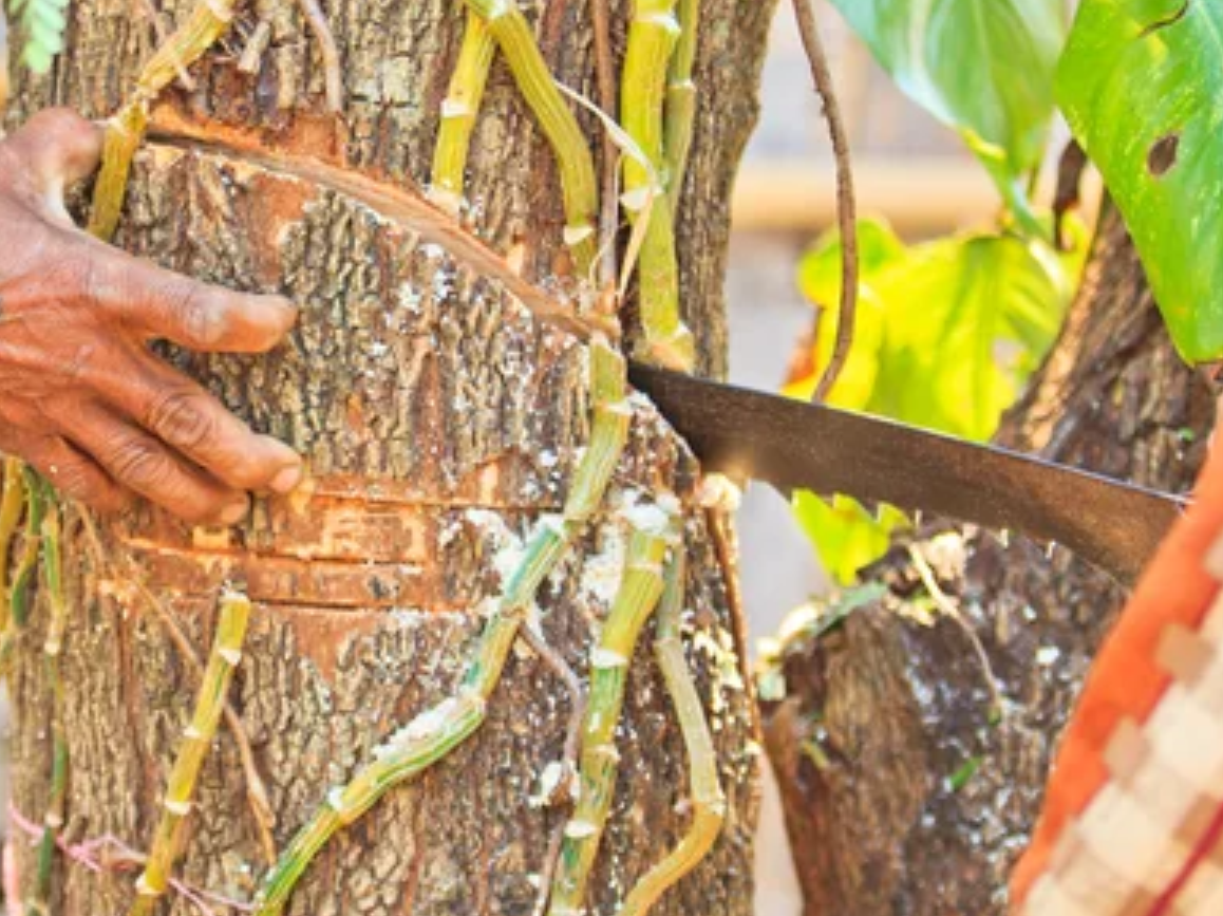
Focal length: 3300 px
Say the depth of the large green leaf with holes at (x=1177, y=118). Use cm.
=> 109.4 cm
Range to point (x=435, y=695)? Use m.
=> 1.056 m
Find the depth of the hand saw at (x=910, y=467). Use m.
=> 1.105 m
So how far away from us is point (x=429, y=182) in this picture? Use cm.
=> 103.9 cm
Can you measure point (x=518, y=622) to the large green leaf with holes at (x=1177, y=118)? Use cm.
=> 27.8 cm
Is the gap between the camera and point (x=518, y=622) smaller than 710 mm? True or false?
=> False
